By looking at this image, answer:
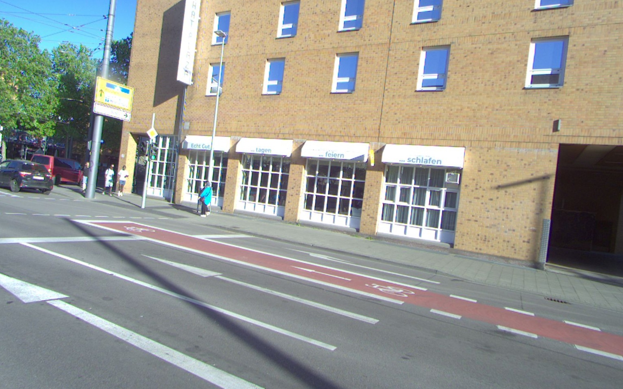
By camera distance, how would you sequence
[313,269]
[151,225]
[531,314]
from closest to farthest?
[531,314]
[313,269]
[151,225]

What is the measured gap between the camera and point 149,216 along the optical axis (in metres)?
16.6

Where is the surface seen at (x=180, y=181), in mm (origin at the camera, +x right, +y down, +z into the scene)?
(-7625, -725, 22805)

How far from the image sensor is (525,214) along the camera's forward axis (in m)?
15.0

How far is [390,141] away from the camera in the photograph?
1738cm

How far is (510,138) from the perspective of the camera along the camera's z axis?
15388mm

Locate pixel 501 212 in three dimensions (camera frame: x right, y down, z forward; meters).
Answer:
(6.95, 0.65, 15.36)

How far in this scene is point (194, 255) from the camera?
885 cm

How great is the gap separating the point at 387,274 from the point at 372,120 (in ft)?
30.0

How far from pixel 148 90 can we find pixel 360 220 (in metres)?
15.8

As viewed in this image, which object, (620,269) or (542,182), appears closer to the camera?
(542,182)

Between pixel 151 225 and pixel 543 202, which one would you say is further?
pixel 543 202

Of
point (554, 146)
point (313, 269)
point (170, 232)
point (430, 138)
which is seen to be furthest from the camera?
point (430, 138)

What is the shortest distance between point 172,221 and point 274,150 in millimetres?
6069

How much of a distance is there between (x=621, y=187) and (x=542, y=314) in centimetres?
2465

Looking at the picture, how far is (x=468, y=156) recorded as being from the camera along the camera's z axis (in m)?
16.0

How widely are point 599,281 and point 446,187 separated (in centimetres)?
563

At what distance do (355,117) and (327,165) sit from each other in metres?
2.57

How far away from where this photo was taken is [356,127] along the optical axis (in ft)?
59.4

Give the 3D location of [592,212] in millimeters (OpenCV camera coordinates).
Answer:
(16838, 1058, 25553)

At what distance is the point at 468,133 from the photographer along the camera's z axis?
16028 mm

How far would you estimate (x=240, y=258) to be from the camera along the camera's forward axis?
9308 mm

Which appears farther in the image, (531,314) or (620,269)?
(620,269)
